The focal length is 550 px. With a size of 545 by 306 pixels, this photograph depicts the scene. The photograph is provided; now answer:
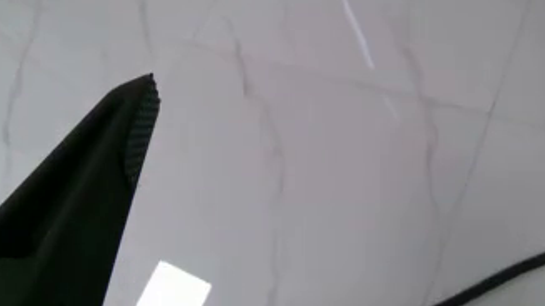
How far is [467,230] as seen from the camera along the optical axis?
3.286 feet

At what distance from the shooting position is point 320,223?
112.3 cm

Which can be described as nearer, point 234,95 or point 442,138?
point 442,138

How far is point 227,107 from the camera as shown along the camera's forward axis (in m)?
1.32

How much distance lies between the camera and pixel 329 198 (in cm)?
113.3

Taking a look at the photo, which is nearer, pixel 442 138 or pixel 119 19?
pixel 442 138

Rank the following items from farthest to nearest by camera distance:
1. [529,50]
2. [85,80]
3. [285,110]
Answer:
[85,80] → [285,110] → [529,50]

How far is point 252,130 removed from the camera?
1.27m

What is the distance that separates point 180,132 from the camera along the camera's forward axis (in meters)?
1.34

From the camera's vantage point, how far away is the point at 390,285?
3.361 ft

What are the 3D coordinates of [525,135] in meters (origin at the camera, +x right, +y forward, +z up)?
(0.492, 1.015, 0.033)

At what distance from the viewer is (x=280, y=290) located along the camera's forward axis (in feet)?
3.63

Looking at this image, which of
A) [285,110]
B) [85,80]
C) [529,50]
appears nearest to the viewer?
[529,50]

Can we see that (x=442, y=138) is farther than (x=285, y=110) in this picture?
No

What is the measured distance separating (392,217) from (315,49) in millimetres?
452

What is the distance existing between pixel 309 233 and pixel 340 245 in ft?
0.24

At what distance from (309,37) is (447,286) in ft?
2.15

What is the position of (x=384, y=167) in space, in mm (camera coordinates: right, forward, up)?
(232, 1111, -29)

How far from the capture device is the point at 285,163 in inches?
47.35

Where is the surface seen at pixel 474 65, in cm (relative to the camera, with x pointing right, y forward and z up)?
(42.9, 110.9, 18.5)

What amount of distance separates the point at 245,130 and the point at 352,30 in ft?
1.13

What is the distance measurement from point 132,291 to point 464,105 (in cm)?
81.6

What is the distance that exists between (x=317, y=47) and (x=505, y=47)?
42.8cm
